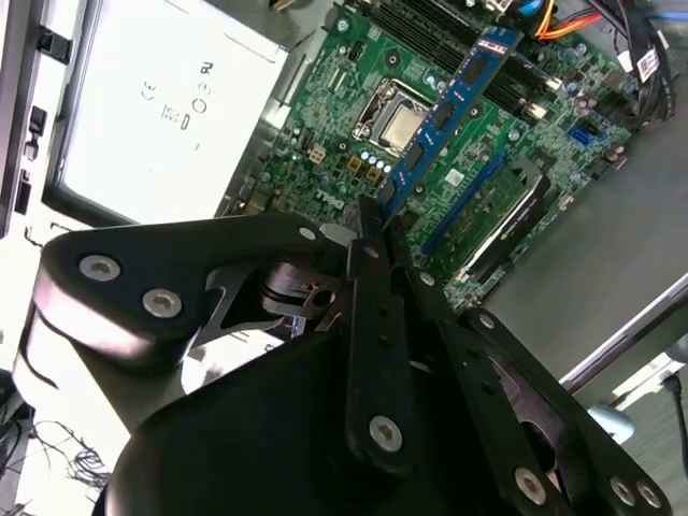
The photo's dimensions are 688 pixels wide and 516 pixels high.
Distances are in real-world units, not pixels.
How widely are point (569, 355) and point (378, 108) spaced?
230mm

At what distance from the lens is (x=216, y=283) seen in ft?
0.301

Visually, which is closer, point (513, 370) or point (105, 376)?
point (105, 376)

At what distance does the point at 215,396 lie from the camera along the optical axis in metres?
0.066

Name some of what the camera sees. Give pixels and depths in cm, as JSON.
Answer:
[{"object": "ram", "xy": [453, 101], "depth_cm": 14.4}, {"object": "green motherboard", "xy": [345, 117], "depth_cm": 33.3}]

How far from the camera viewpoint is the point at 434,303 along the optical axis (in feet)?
0.385

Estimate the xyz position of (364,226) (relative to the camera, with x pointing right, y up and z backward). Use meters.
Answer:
(0.007, 0.009, -0.141)

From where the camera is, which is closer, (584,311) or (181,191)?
(181,191)

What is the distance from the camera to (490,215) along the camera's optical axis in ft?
1.022

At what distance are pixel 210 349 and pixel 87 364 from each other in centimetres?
42.9

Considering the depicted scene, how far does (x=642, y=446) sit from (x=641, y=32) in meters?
2.294

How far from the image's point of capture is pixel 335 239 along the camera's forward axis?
0.429 ft

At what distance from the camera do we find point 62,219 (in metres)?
0.214

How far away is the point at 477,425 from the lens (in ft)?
0.244

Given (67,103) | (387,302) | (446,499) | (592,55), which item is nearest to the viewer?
(446,499)

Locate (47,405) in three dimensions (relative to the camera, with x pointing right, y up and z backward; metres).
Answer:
(-0.057, -0.029, -0.082)

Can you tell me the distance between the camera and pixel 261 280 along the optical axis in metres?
0.109

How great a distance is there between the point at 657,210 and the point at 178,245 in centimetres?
32.3
